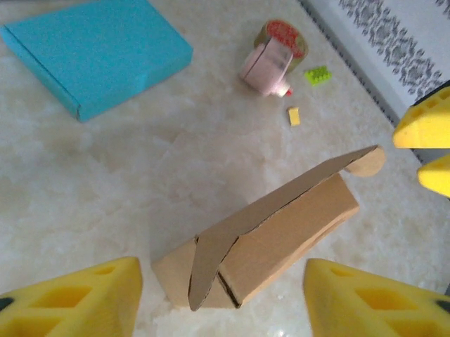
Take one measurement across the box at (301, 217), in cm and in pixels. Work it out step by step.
Physical size ≈ 24.4 cm
Opposite edges: (171, 301), (382, 166)
Apparent size = √((382 - 171)² + (301 - 166)²) = 250 px
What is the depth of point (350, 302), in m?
0.063
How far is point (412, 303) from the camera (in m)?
0.063
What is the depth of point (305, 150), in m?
0.472
